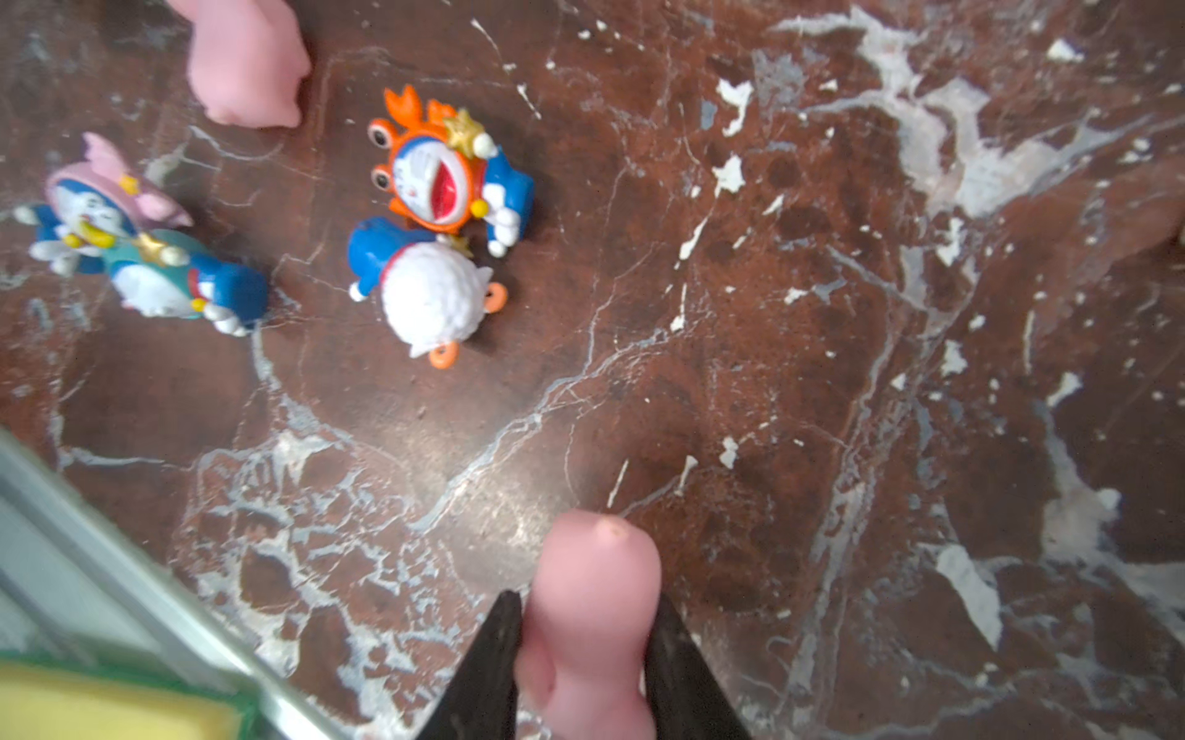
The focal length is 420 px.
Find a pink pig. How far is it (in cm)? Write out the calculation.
Pixel: (598, 576)
Edge pixels: (523, 623), (651, 628)
Size in the image = sqrt((651 - 523)^2 + (628 - 623)^2) = 128 px
Actual size: about 2.5 cm
Distance = focal length * actual size / size in the image = 420 * 2.5 / 128 = 8.2 cm
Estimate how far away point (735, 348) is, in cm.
13.0
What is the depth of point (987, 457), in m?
0.118
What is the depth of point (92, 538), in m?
0.167
